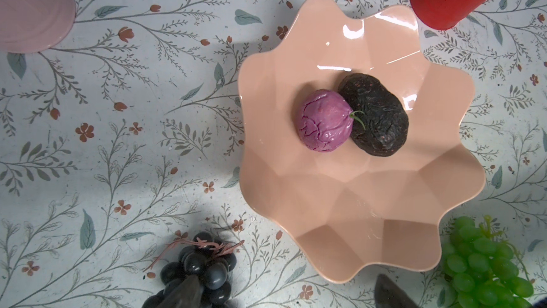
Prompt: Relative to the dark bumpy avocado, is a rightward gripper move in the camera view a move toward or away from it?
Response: toward

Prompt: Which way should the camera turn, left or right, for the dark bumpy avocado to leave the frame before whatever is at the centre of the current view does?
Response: left

